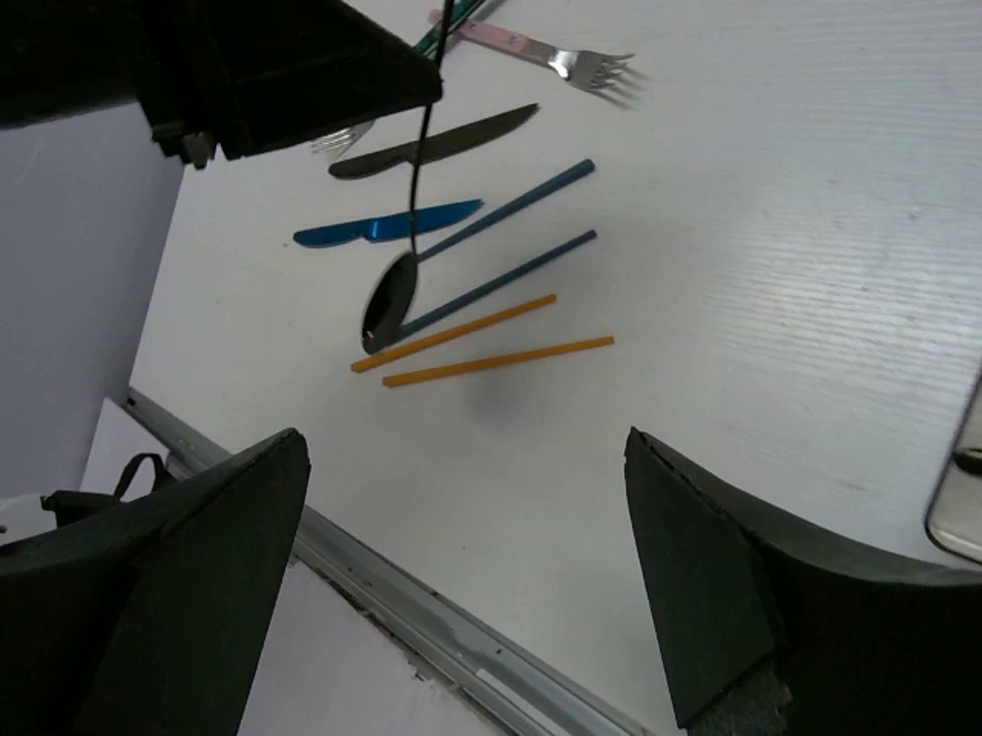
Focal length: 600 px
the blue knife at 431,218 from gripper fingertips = 33.7 cm
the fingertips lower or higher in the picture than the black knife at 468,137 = lower
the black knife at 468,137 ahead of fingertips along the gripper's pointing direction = 33.6 cm
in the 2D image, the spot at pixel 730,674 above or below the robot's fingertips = below
